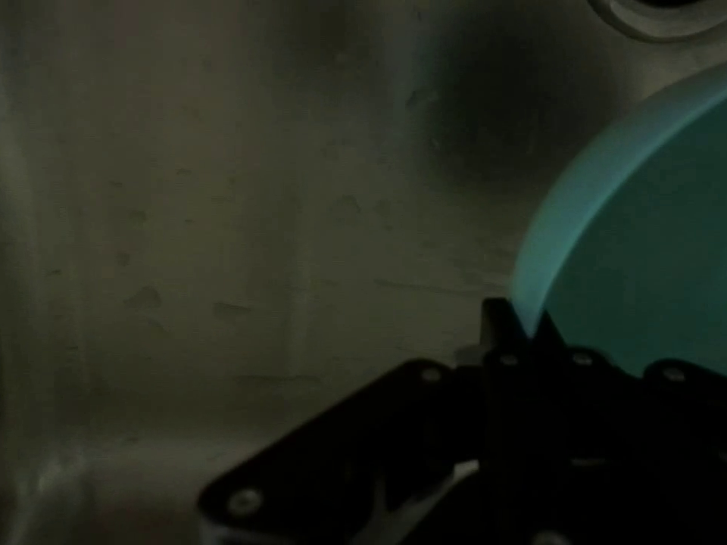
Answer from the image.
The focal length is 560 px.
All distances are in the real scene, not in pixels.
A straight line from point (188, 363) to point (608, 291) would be 219 millimeters long.
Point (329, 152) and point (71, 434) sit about 201 millimeters from each other.
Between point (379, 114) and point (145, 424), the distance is 211 millimeters.
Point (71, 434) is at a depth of 304 millimeters.
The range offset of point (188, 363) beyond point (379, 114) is 55 millimeters.
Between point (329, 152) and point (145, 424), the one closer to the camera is point (329, 152).
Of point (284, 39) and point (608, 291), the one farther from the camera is point (284, 39).
